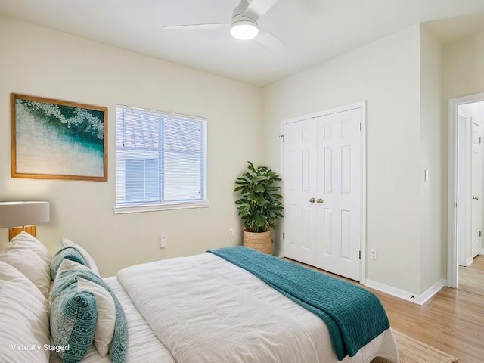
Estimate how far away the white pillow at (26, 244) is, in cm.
175.2
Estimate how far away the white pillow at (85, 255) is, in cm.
193.8
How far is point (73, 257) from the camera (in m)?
1.659
